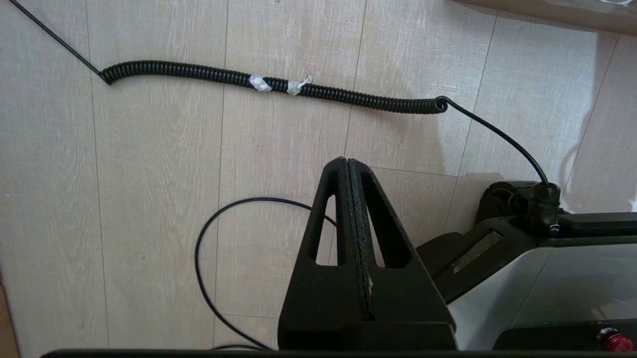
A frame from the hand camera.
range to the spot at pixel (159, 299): 621 mm
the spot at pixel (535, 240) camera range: 337 mm
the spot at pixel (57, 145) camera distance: 532 mm
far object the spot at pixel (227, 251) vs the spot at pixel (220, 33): The spot at pixel (227, 251)
